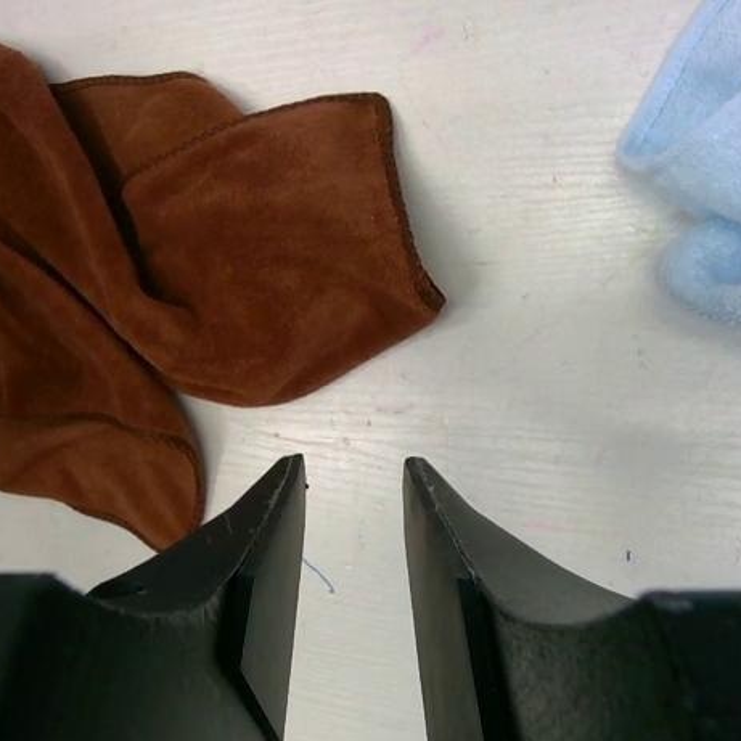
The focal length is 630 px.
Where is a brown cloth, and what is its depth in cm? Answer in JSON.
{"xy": [122, 241], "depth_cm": 27.0}
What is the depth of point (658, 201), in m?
0.213
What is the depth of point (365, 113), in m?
0.237
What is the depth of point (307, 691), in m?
0.308
